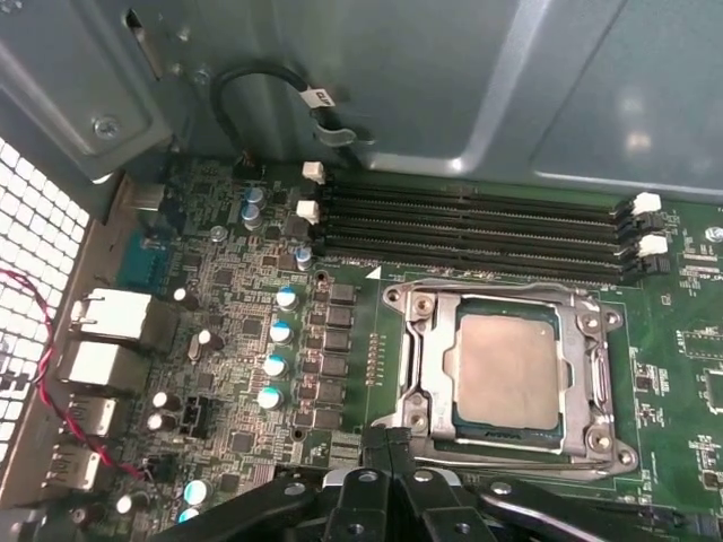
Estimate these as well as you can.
1. Is the pale silver cpu at pixel column 508, row 367 small enough across to fit a 7 cm opening? Yes or no?
Yes.
2. What's the distance to the silver cpu cover at pixel column 586, row 374 from the camera position, in cm? Digits only.
17.6
